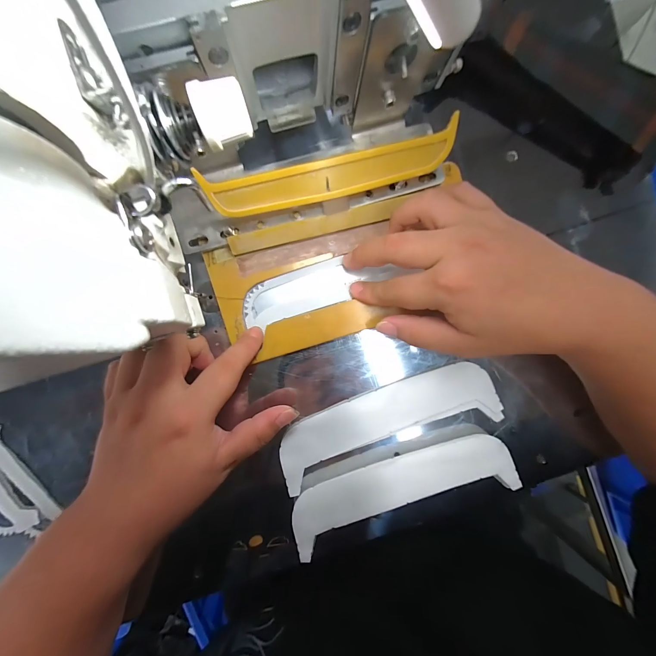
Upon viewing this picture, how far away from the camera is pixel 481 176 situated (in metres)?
0.30

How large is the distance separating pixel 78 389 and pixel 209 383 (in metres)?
0.15

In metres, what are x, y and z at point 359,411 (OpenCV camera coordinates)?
(0.028, 0.074, 0.253)

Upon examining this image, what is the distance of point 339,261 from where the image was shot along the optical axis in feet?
0.80

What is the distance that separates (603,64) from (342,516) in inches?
16.91

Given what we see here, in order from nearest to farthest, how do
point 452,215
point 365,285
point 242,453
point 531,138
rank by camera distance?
point 452,215
point 242,453
point 365,285
point 531,138

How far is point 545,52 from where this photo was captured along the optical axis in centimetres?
23.0

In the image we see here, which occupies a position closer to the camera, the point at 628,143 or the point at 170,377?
the point at 170,377

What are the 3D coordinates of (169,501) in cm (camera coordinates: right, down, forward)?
(-9.9, 10.8, 17.9)

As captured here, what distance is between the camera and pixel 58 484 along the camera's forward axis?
242 millimetres

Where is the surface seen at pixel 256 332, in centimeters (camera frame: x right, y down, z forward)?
(-5.9, 0.3, 23.8)

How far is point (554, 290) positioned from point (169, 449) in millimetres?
255

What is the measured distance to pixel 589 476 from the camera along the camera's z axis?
565mm

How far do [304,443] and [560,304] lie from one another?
21.1 centimetres

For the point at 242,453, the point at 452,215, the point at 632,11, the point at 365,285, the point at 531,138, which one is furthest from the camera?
the point at 632,11

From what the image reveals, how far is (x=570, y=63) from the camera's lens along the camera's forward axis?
0.23 m

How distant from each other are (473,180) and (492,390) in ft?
0.70

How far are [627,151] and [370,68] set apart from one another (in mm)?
234

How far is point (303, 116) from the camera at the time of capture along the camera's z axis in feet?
0.69

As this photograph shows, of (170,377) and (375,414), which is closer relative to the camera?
(170,377)

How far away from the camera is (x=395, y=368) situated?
254 mm

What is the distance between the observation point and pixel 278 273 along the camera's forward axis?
0.24m

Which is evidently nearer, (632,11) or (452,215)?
(452,215)
